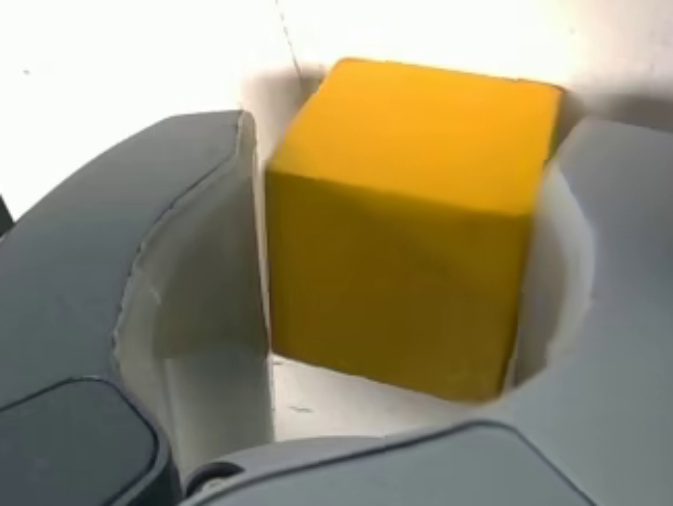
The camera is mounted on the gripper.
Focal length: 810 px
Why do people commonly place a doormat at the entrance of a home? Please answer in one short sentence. A doormat allows people to wipe dirt and moisture from their shoes before entering.
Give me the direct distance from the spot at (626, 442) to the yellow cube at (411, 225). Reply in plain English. The straight-line distance between the spot at (626, 442) and the yellow cube at (411, 225) is 5.5 centimeters.
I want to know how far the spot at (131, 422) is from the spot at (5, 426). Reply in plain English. The actual distance between the spot at (131, 422) and the spot at (5, 426) is close to 1.2 centimeters.
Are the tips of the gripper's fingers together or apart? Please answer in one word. Apart
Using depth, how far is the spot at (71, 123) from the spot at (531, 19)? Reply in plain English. Straight-line distance, the spot at (71, 123) to the spot at (531, 19): 10.4 centimeters.
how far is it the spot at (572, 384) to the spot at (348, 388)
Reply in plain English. The spot at (348, 388) lies at a distance from the spot at (572, 384) of about 14.2 centimeters.
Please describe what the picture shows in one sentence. The picture shows a yellow-orange cube on a pale surface, positioned between the two grey fingers of a gripper.
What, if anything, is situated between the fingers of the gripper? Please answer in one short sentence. A yellow-orange cube is situated between the fingers of the gripper.
